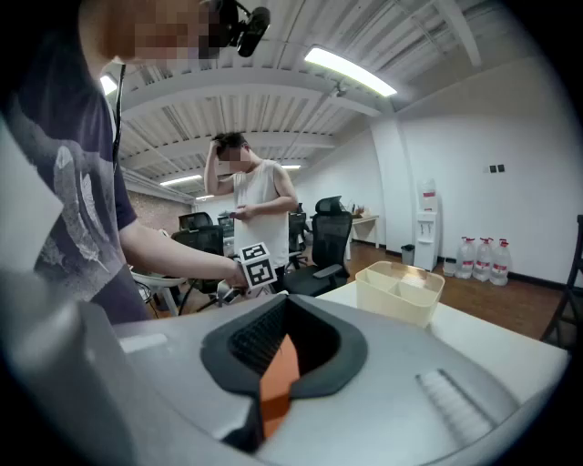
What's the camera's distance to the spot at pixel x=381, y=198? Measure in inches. That's 97.5 in.
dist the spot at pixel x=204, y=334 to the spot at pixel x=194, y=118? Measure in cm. It comes to 323.5 cm.
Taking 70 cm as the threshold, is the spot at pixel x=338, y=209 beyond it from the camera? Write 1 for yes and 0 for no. 1
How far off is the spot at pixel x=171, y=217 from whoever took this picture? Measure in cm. Its depth is about 403.1 cm.
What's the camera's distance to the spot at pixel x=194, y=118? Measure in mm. 1771 mm or so.
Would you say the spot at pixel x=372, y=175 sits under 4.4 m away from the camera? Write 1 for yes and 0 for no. 1
